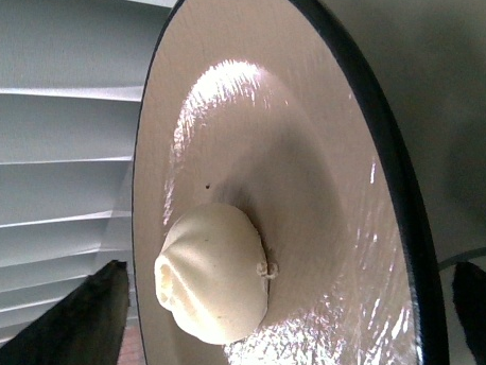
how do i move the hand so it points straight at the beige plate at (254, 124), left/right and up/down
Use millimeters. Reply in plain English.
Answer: The alignment correction needed for the beige plate at (254, 124) in the gripper frame is 5 mm left and 7 mm up.
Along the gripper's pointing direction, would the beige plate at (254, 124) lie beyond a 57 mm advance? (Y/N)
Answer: Y
